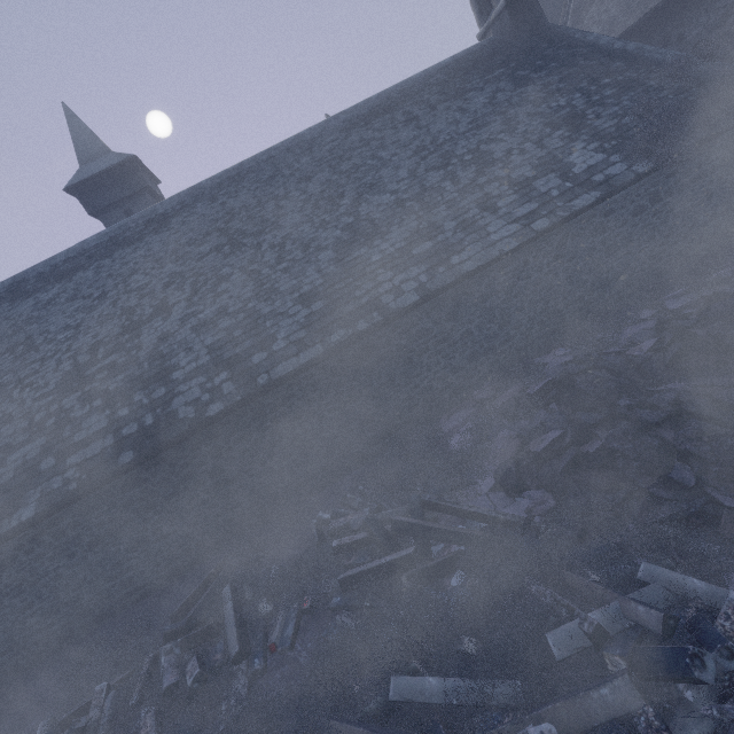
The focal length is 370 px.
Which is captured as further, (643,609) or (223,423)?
(223,423)

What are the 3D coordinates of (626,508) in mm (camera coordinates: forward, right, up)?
(4242, 3003, -1637)

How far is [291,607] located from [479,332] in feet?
22.3

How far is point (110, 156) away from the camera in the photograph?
70.8 feet

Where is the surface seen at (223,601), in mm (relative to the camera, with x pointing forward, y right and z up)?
(6113, -2398, -3907)

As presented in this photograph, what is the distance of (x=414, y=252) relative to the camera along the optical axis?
29.5 feet

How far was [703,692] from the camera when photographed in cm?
264

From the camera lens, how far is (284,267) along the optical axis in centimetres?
962

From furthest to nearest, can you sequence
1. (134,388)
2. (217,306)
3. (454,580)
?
(217,306)
(134,388)
(454,580)

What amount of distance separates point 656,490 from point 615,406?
155 cm

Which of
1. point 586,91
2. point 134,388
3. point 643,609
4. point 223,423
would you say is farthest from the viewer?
point 586,91

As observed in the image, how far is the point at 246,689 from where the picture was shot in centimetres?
481

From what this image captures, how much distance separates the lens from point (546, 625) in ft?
11.4

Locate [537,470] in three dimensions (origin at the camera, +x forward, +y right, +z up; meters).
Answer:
(5.54, 2.57, -1.57)

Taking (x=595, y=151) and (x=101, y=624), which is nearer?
(x=101, y=624)

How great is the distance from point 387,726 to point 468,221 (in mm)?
9351

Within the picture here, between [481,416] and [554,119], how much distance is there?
923 centimetres

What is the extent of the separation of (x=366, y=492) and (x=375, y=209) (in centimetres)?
740

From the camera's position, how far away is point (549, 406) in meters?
6.57

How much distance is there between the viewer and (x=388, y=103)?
1304 cm

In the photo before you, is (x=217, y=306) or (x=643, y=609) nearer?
(x=643, y=609)

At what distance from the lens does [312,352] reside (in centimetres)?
804

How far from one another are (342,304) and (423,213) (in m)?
3.44
